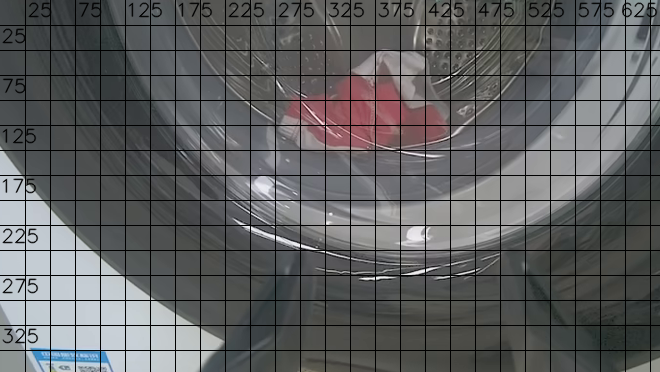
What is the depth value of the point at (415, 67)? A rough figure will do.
About 17 inches.

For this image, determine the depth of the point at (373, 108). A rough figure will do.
Depth: 17 inches.

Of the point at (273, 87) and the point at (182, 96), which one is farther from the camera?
The more distant is the point at (273, 87).

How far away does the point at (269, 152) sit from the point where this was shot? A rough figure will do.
Roughly 16 inches from the viewpoint.

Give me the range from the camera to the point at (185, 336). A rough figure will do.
It's about 18 inches away.

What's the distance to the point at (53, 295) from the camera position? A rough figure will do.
Around 17 inches.

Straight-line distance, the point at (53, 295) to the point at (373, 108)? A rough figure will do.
I get 13 inches.

